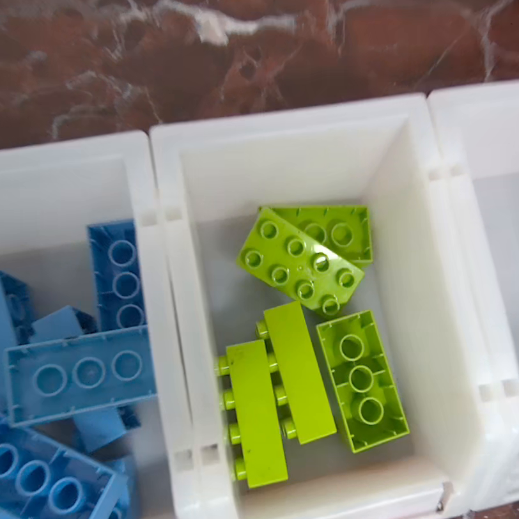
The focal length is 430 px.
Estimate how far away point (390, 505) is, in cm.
19.8
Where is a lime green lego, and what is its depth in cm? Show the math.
Position in the image: (283, 328)
Endpoints: (275, 308), (319, 438)
Span in pixels = √((319 - 275)² + (438 - 308)²) = 137 px
Physical span ≈ 6.3 cm
Depth = focal length · physical span / span in pixels = 430 · 6.3 / 137 = 19.8 cm
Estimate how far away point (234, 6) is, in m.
0.275
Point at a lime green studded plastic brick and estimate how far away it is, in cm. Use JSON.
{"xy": [372, 415], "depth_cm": 22.7}
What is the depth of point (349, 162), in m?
0.214
